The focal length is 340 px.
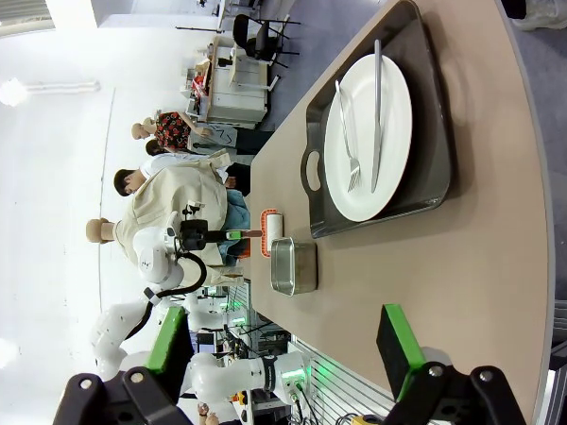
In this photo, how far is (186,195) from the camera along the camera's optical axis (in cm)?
190.8

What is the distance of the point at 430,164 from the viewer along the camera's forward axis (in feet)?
1.28

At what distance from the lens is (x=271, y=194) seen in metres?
1.09

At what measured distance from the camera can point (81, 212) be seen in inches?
143.67

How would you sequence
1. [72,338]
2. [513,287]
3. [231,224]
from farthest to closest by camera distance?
[72,338]
[231,224]
[513,287]

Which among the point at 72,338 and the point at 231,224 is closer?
the point at 231,224

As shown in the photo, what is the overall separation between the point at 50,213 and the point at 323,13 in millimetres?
3723

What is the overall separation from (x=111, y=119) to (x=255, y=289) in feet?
11.80

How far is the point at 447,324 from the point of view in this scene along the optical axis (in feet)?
1.14

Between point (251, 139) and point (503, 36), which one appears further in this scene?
point (251, 139)

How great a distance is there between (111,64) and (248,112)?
6.237 ft

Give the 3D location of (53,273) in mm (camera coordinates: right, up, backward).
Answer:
(-2806, -717, -3473)

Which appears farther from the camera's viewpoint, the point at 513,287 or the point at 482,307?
the point at 482,307

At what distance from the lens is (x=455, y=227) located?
34.9 centimetres

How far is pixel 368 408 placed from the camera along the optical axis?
739 millimetres

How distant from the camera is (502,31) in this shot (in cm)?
26.9

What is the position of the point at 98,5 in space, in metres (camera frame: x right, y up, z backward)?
(-2.210, 2.489, -3.136)

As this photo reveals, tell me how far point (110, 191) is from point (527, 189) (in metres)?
4.22

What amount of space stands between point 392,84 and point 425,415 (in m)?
0.44

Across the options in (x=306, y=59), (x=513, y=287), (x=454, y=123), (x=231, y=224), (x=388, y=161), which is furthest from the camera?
(x=306, y=59)

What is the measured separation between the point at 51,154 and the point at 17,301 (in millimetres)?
1902

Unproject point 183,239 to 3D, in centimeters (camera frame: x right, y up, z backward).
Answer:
(-28.8, -7.7, -96.1)

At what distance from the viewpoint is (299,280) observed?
686 mm
